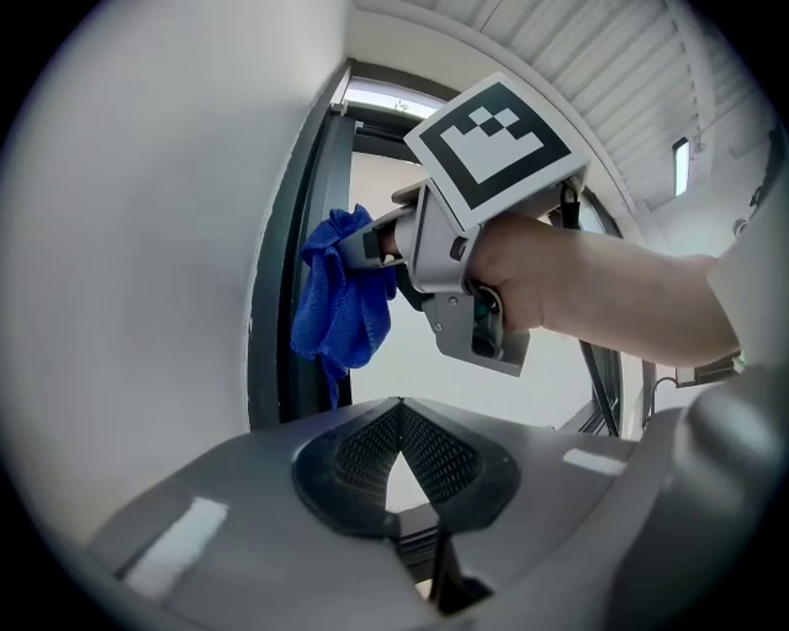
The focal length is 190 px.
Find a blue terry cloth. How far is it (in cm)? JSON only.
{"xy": [340, 323], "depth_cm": 14.3}
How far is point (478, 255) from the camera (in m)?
0.110
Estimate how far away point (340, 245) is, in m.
0.153
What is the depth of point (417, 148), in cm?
9.3
